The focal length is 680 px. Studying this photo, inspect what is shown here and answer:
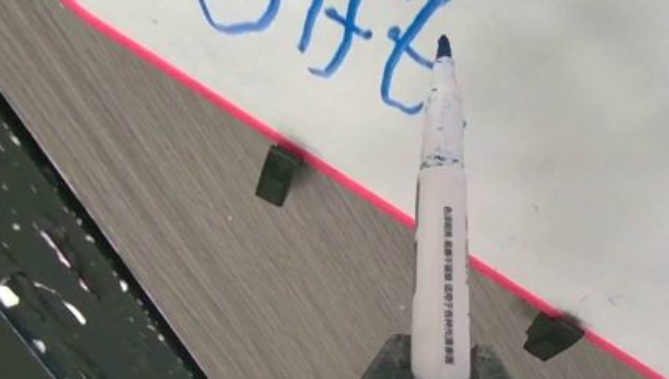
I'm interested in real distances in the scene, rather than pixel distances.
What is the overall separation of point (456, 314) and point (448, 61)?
0.06 m

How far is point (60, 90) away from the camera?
33.9 centimetres

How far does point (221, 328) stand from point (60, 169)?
0.10m

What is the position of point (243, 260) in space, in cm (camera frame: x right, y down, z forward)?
(-4.3, 3.6, 34.2)

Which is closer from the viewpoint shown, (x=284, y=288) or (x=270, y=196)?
(x=270, y=196)

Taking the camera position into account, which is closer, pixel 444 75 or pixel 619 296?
pixel 444 75

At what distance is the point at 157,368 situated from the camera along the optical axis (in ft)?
1.18

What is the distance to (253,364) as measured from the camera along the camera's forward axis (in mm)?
353

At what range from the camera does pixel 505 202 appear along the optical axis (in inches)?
9.84

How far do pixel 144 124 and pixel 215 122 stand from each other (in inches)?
1.28

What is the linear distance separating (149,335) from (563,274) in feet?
0.69

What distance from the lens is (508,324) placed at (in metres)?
0.33

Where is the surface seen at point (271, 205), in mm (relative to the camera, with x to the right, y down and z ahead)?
(-28, 9, 335)

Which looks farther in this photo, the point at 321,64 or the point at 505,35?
the point at 321,64

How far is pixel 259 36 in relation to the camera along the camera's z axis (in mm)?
258

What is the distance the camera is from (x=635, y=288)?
24.5 cm

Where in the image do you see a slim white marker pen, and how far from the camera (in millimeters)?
(441, 202), 127 millimeters

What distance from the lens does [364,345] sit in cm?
34.2
